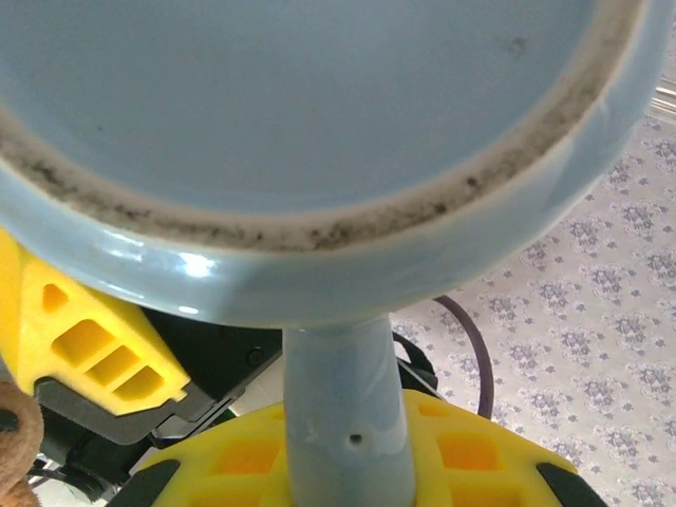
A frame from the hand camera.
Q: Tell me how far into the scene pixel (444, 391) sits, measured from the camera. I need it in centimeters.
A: Estimated at 73.1 centimeters.
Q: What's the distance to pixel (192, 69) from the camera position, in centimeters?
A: I'd say 5.3 centimeters.
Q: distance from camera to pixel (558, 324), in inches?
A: Roughly 27.6 inches from the viewpoint.
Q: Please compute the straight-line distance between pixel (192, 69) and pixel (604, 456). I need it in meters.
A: Looks like 0.854 meters.
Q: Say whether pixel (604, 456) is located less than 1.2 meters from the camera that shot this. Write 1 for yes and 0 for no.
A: 1
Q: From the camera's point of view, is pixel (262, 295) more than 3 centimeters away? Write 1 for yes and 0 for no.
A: 1
